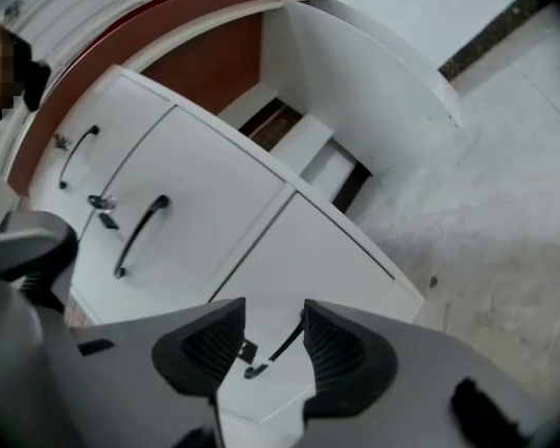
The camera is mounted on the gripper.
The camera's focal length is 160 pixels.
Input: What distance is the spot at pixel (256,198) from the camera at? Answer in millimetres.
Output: 159 mm
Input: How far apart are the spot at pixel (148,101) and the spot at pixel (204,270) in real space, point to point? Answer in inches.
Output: 9.5 in
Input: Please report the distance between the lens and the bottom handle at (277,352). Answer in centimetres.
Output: 15.8 cm
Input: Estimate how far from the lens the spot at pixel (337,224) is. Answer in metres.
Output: 0.169 m
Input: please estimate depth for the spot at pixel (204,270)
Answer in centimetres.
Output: 14.7 cm
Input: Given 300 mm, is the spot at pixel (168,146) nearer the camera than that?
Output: yes
